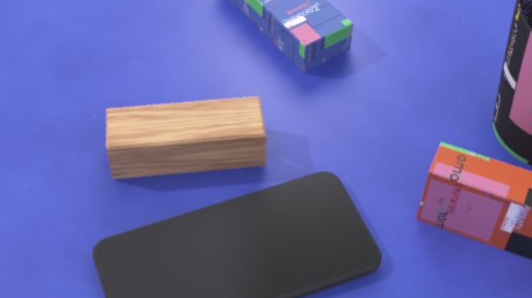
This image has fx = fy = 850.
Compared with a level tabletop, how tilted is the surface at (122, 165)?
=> 90 degrees
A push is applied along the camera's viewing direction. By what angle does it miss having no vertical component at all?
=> 51 degrees
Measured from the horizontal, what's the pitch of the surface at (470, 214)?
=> 90 degrees
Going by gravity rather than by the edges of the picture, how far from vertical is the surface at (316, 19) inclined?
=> 90 degrees
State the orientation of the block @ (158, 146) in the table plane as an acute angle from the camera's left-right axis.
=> 7 degrees
